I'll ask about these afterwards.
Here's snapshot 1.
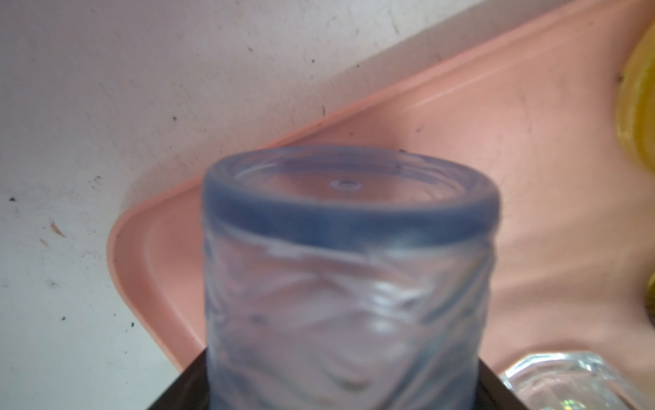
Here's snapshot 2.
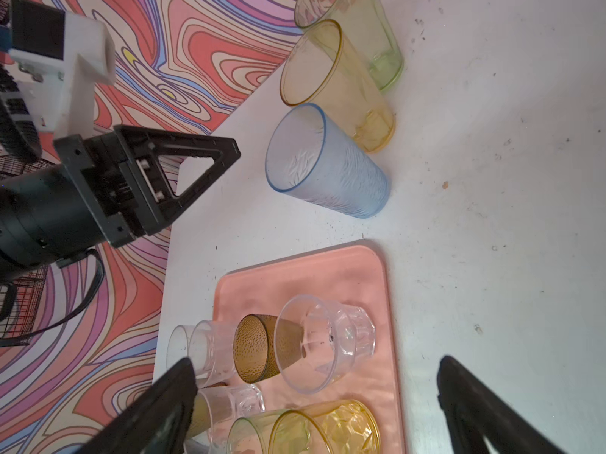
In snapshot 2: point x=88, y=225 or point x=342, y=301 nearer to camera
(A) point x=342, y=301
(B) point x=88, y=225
(B) point x=88, y=225
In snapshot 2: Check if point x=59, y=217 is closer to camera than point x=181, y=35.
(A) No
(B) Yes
(B) Yes
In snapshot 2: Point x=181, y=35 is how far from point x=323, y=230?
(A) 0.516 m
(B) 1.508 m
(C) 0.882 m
(A) 0.516 m
